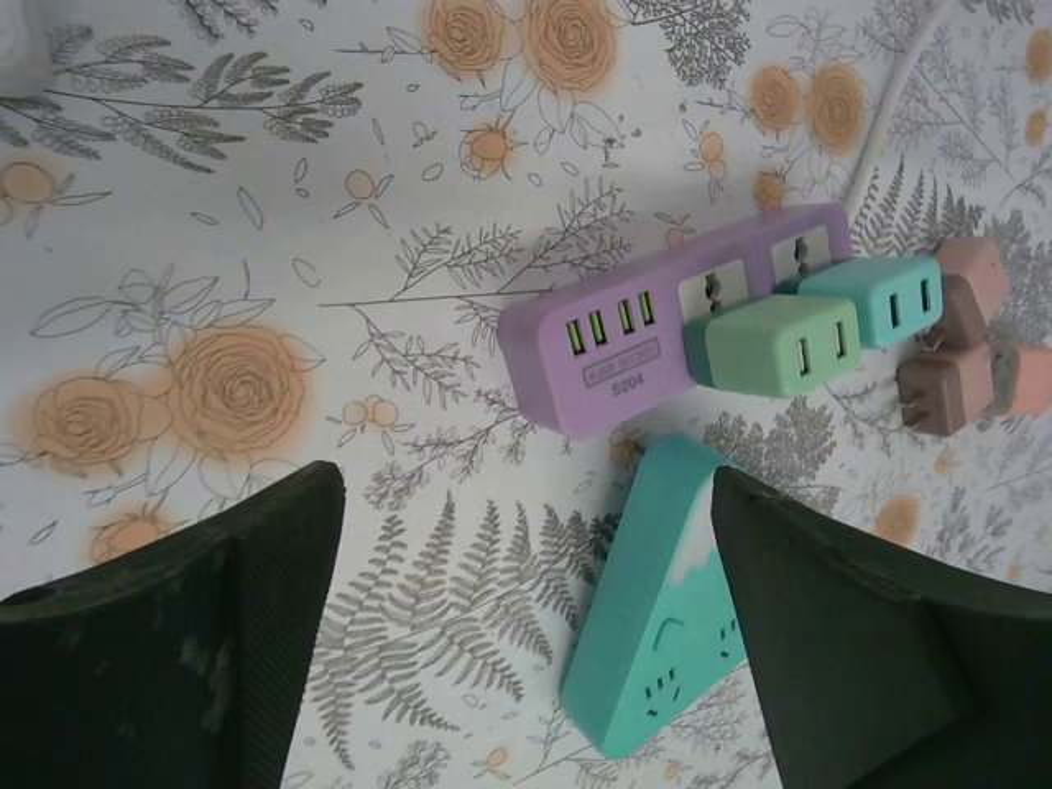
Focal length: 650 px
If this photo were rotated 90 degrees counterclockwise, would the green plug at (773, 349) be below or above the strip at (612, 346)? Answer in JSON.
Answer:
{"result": "above"}
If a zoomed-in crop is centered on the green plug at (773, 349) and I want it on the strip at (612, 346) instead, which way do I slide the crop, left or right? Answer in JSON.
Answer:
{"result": "left"}
